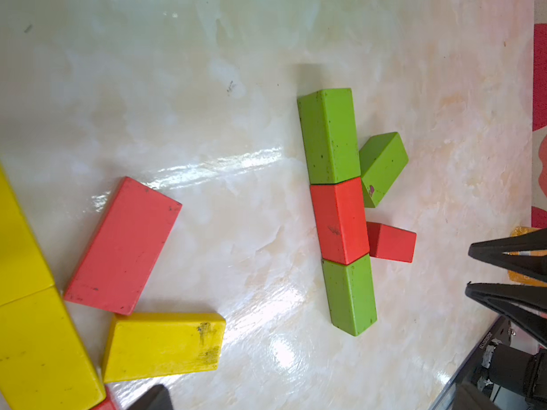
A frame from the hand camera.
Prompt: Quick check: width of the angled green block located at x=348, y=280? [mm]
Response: Somewhere near 39 millimetres.

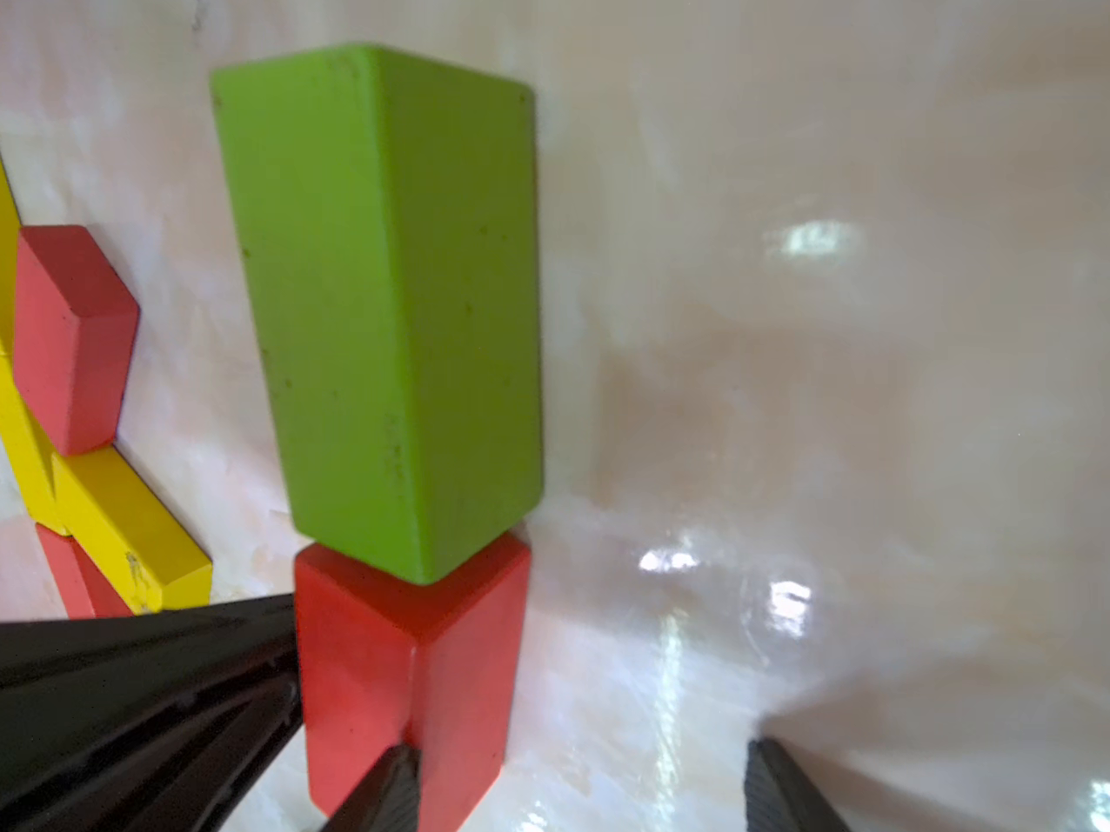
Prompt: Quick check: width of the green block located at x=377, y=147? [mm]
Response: Somewhere near 40 millimetres.

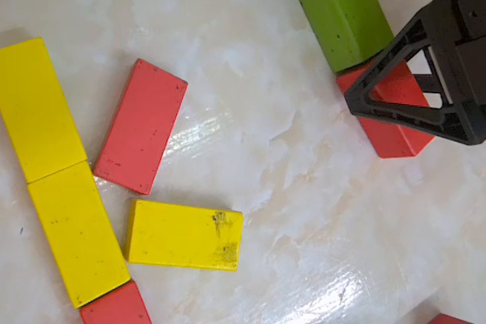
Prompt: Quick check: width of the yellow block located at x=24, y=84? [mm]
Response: Somewhere near 29 millimetres.

